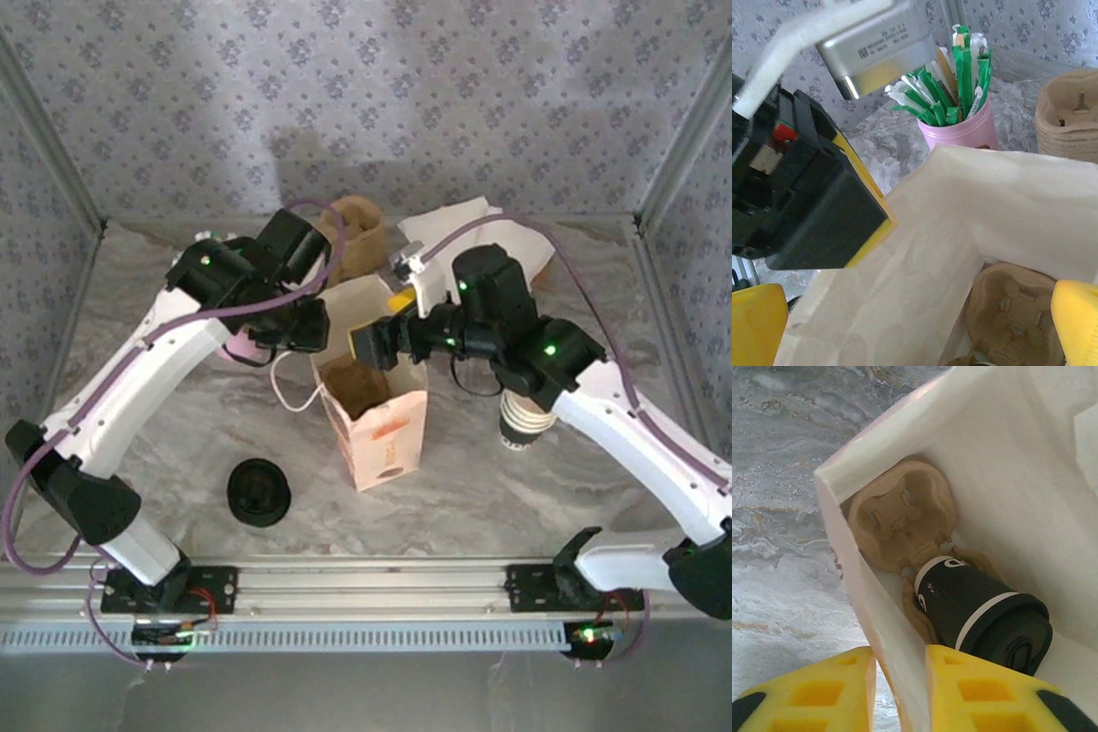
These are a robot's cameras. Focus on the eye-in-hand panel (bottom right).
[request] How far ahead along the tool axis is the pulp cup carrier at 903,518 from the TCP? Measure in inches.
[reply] 9.2 in
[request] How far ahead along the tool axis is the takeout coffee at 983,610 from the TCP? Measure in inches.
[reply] 4.5 in
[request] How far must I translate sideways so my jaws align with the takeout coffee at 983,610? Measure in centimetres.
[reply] 6.4 cm to the right
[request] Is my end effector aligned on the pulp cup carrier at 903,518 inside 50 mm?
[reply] yes
